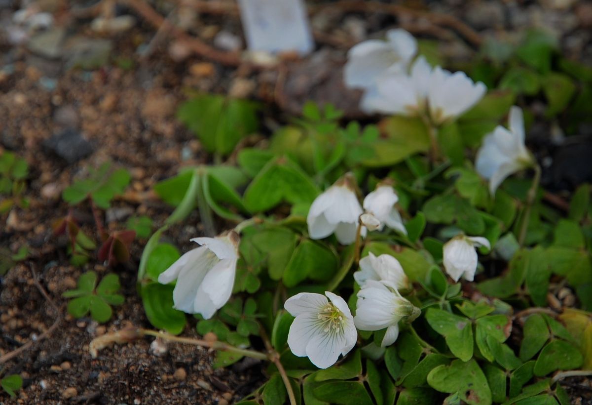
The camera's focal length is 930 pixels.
Camera-to-pixel (427, 140) range? No need to be exact. Reply in plain English.
Answer: About 31 centimetres from the camera.
the depth at the flower petal at pixel (192, 282)? No need to be exact. Reply in plain English.
Answer: Maybe 26 centimetres.
Is the flower stem at pixel (204, 344) less than 10 centimetres from the camera? True or false?
Answer: False.
how far away is the dark stone at pixel (69, 145) from the camera in this shot
No need to be exact. Reply in plain English.
Answer: Around 32 centimetres.
Does the white flower at pixel (204, 275) lie beyond 18 centimetres of the camera? True or false?
Answer: True.
Check if the hairy stem at pixel (529, 205) is closer to camera than pixel (80, 78). True or false?
Answer: True.
Is pixel (62, 146) at less than 10 centimetres from the camera? True or false?
Answer: False.
What depth would a depth sensor at the camera report for pixel (151, 345)? No need to be exact. Reply in plain English.
Answer: Approximately 27 centimetres.
